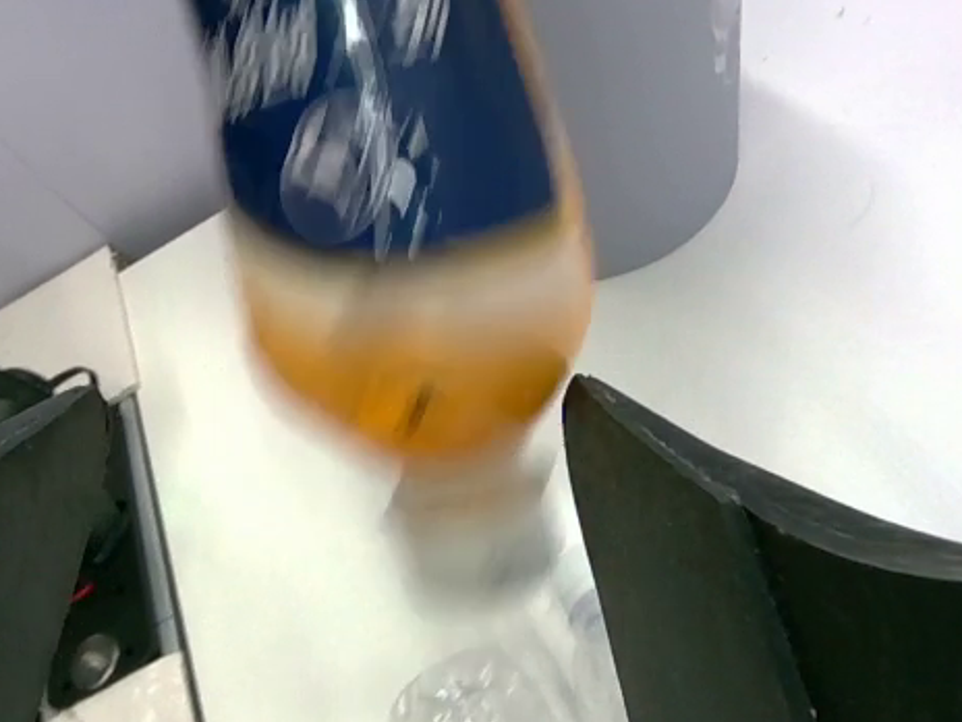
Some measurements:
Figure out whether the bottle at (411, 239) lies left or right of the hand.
right
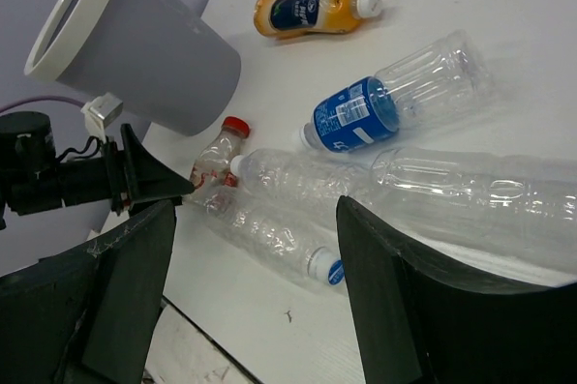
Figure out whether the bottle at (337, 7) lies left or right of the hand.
right
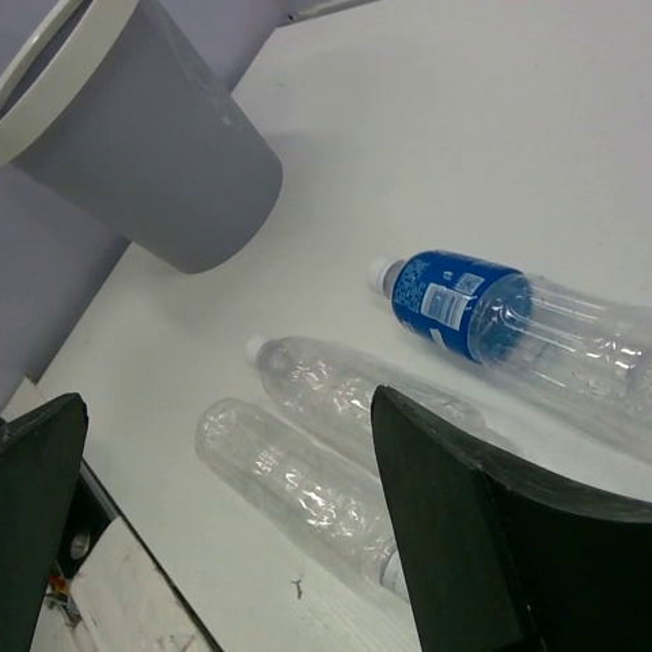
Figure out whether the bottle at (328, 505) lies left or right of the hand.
right
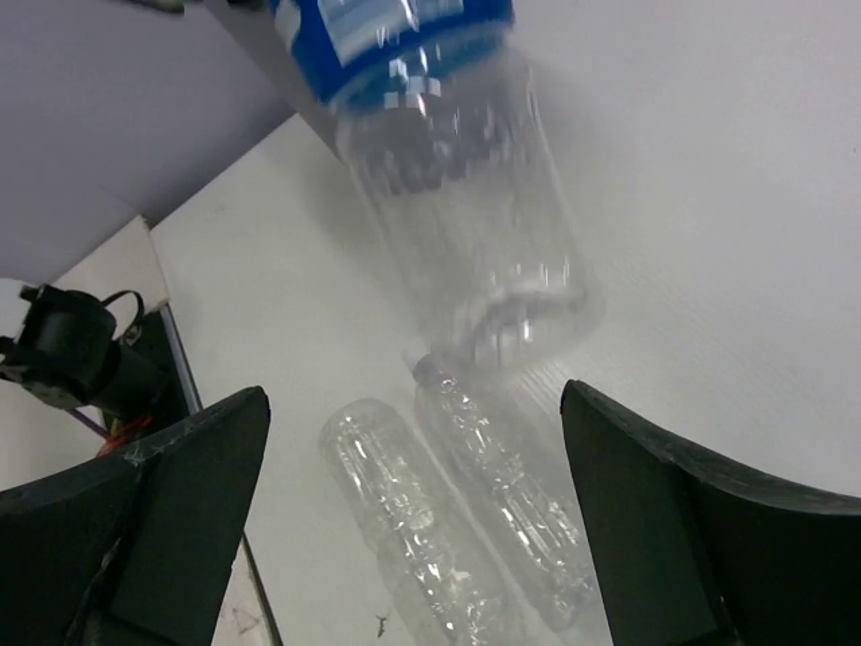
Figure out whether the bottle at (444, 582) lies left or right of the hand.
right
